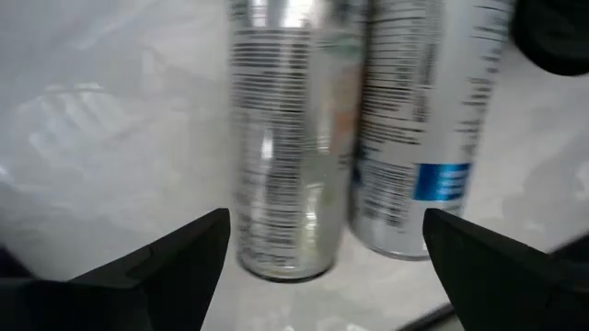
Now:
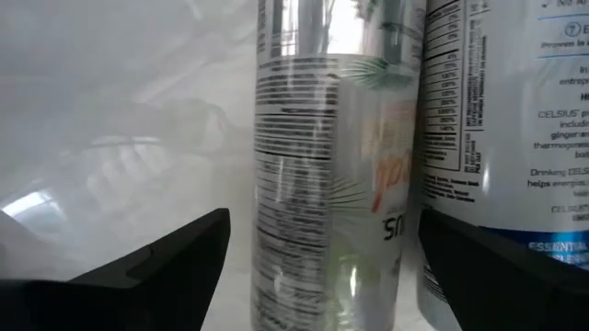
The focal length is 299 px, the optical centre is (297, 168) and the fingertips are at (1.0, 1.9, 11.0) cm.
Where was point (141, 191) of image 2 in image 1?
[95, 140]
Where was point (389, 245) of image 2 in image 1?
[341, 173]
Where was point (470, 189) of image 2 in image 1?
[416, 135]
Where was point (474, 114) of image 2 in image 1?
[427, 75]
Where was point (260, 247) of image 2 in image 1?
[242, 182]
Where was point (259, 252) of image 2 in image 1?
[241, 186]
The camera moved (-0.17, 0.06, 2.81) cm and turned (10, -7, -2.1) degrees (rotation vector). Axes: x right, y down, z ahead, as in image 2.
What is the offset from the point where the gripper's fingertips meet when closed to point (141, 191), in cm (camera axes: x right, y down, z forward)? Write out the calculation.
In image 1: (95, 140)
Lens distortion: small
Without the rotation = (95, 140) rotated by (-10, 7, 2.1) degrees = (145, 186)
Parallax in y = 186 - 191 = -5 px, too small to triangulate
Depth by eye ≈ 14.8 cm
Right of the camera = (x - centre x) · depth / focal length = (141 - 297) · 14.8 / 299 = -7.7 cm
Down from the camera = (y - centre y) · depth / focal length = (191 - 168) · 14.8 / 299 = 1.1 cm
From the fingertips = (right, down, depth) - fingertips = (-7.7, 1.1, 14.8) - (1.0, 1.9, 11.0) = (-8.7, -0.8, 3.8) cm
Between the fingers? no
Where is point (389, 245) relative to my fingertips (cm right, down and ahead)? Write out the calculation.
In image 1: (341, 173)
Lens distortion: small
Without the rotation = (341, 173) rotated by (-10, 7, 2.1) degrees = (379, 229)
Parallax in y = 229 - 245 = -16 px
Pixels from centre = 229 - 168 = 61 px
Depth = (focal length · move down - pixels from centre · move ahead) / parallax = (299 · 0.06 - 61 · 2.81) / (-16) = (17.94 - 171.41) / (-16) = -153.47 / (-16) = 9.6 cm
Right of the camera = (x - centre x) · depth / focal length = (389 - 297) · 9.6 / 299 = 3.0 cm
Down from the camera = (y - centre y) · depth / focal length = (245 - 168) · 9.6 / 299 = 2.5 cm
From the fingertips = (right, down, depth) - fingertips = (3.0, 2.5, 9.6) - (1.0, 1.9, 11.0) = (2.0, 0.6, -1.4) cm
Between the fingers? yes
